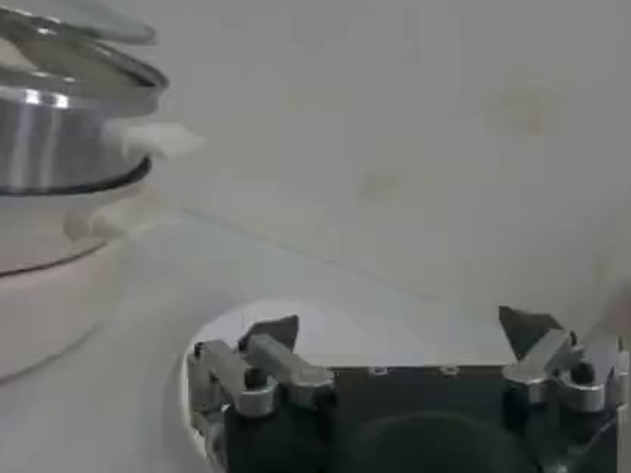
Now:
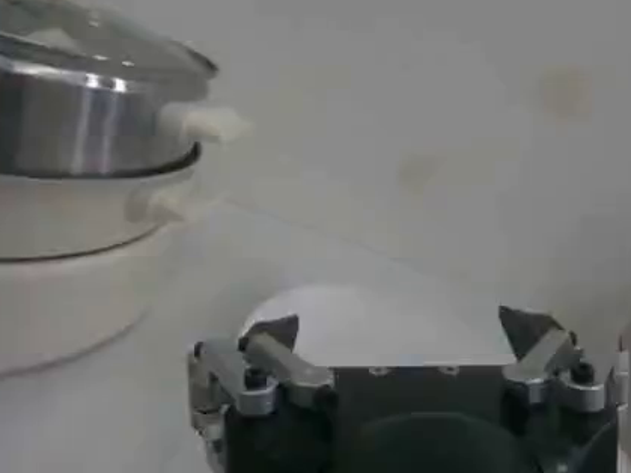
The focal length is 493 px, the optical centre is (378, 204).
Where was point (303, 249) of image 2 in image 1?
[263, 262]
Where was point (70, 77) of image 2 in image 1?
[7, 93]
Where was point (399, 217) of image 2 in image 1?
[361, 231]
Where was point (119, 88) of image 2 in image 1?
[60, 104]
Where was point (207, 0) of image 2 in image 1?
[170, 12]
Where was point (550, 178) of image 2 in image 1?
[509, 193]
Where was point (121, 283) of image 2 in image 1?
[64, 300]
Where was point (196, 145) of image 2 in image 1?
[145, 160]
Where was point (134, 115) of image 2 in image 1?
[76, 131]
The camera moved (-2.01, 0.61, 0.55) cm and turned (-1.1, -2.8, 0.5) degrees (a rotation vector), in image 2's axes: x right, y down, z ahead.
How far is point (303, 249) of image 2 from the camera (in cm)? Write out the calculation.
In image 1: (263, 262)
Lens distortion: small
With the camera's turn undone = (263, 262) rotated by (1.1, 2.8, -0.5) degrees = (289, 253)
Disparity in x = 289 - 303 = -14 px
Pixels from centre = 289 - 378 = -89 px
Depth = (focal length * move right - pixels from centre * move ahead) / disparity = (493 * (-2.01) - (-89) * 0.55) / (-14) = (-990.93 - (-48.95)) / (-14) = -941.98 / (-14) = 67.3 cm
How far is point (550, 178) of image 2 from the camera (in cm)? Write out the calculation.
In image 1: (509, 193)
Lens distortion: small
With the camera's turn undone = (509, 193) rotated by (1.1, 2.8, -0.5) degrees = (535, 182)
Disparity in x = 535 - 550 = -15 px
Pixels from centre = 535 - 378 = 157 px
Depth = (focal length * move right - pixels from centre * move ahead) / disparity = (493 * (-2.01) - 157 * 0.55) / (-15) = (-990.93 - 86.35) / (-15) = -1077.28 / (-15) = 71.8 cm
